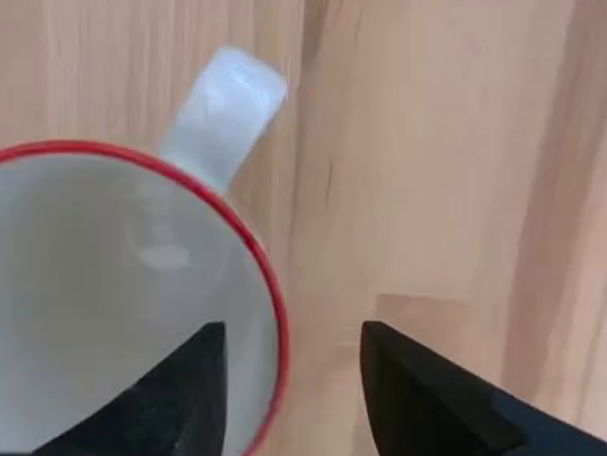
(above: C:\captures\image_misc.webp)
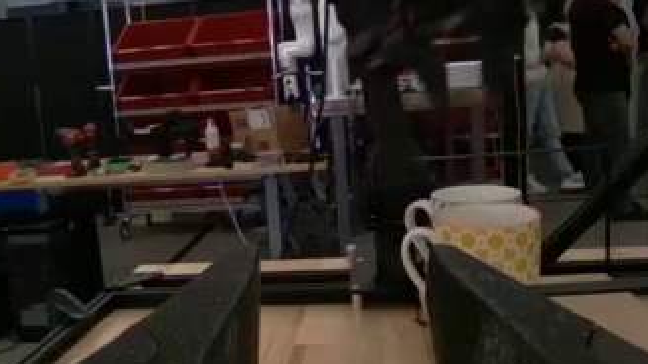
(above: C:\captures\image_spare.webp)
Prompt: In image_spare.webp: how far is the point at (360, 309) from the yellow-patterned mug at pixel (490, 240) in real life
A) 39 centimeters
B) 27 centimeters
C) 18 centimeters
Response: B

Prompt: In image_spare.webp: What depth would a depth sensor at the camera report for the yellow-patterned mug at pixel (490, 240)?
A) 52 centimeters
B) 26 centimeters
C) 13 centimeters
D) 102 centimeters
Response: A

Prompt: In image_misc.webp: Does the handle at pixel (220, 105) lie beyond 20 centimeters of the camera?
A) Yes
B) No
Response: B

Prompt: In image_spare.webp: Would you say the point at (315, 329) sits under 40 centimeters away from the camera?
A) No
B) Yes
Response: A

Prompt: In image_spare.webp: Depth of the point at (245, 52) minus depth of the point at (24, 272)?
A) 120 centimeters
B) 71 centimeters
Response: A

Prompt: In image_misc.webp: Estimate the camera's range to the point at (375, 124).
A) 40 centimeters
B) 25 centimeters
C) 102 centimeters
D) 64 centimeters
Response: B

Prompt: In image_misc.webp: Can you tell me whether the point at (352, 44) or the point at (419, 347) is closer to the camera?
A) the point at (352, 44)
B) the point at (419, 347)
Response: B

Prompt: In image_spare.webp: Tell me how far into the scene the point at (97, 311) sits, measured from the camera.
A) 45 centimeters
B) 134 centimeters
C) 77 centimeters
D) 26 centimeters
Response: C

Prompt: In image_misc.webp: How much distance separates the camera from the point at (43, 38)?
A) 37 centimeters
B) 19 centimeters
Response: B

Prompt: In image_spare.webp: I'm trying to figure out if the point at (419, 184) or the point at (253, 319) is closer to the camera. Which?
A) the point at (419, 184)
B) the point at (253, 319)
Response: B

